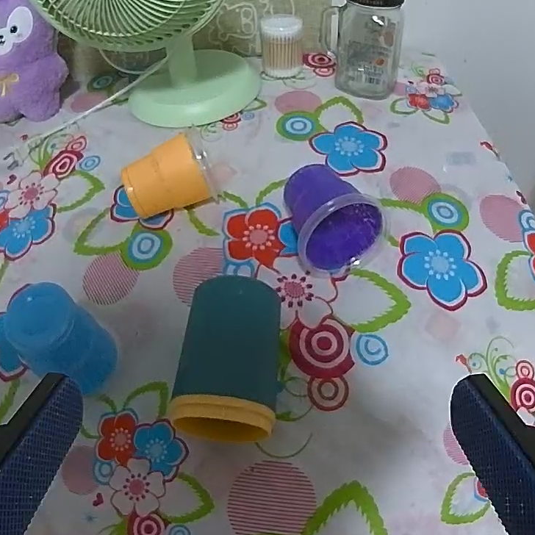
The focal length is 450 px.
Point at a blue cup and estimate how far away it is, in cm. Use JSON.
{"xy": [64, 337], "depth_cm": 26.9}
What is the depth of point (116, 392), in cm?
32.1
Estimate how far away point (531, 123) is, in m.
0.743
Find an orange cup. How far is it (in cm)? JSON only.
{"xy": [168, 176], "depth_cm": 39.2}
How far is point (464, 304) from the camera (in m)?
0.352
